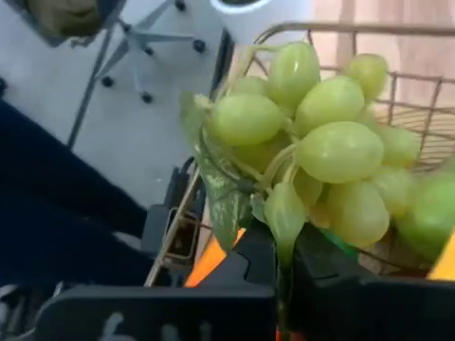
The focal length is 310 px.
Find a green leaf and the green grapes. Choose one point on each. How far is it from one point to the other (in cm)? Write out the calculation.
Green leaf: at (218, 193), depth ≈ 10.9 cm
Green grapes: at (323, 151), depth ≈ 9.1 cm
Offset across the image ≈ 3.5 cm
Depth offset = 10.9 - 9.1 = 1.8 cm
Straight-line distance = √(offset across the image² + depth offset²) = √(3.5² + 1.8²) = 3.9 cm
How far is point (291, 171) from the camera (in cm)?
9.9
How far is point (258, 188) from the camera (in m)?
0.11
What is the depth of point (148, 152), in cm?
139.2
